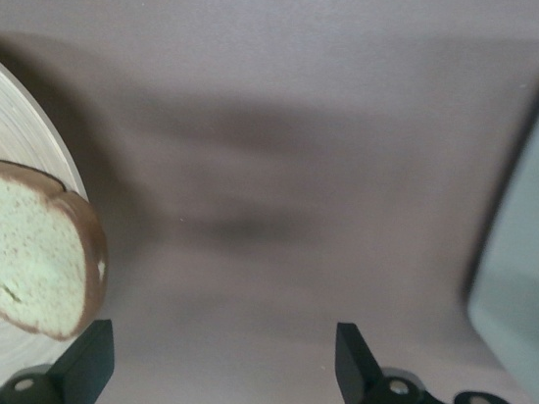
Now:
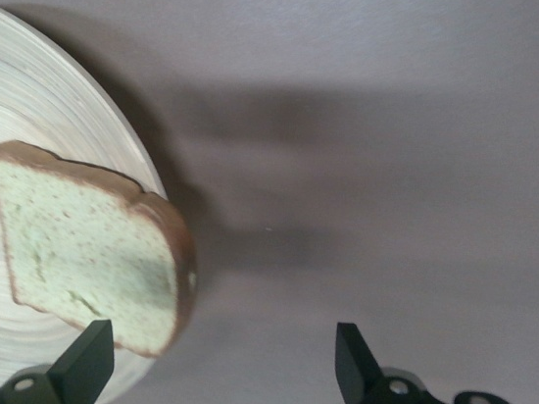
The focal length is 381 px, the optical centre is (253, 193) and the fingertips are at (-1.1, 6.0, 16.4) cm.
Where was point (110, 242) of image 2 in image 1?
[31, 233]
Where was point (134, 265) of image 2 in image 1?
[51, 254]
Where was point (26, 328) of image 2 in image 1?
out of view
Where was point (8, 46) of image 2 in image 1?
out of view
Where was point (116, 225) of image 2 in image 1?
[36, 217]
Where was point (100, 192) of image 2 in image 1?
[24, 188]
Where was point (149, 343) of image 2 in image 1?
[61, 326]
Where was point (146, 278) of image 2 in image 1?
[61, 266]
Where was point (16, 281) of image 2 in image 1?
out of view
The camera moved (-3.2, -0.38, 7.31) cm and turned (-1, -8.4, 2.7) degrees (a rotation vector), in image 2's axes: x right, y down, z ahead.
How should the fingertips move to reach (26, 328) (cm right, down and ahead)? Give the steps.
In image 1: out of view, so can't triangulate
Depth by eye ~ 29.4 cm
Right of the camera ~ -17.7 cm
Down from the camera ~ 10.6 cm
From the fingertips = (right, down, depth) - fingertips = (-17.7, 10.6, 29.4) - (-1.1, 6.0, 16.4) = (-16.6, 4.6, 13.0) cm
Is that point where the fingertips would close? no
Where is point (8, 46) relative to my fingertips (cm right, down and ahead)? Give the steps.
In image 1: out of view, so can't triangulate
Depth by eye ~ 20.9 cm
Right of the camera ~ -13.6 cm
Down from the camera ~ -8.2 cm
From the fingertips = (right, down, depth) - fingertips = (-13.6, -8.2, 20.9) - (-1.1, 6.0, 16.4) = (-12.5, -14.2, 4.5) cm
Is that point where the fingertips would close? no
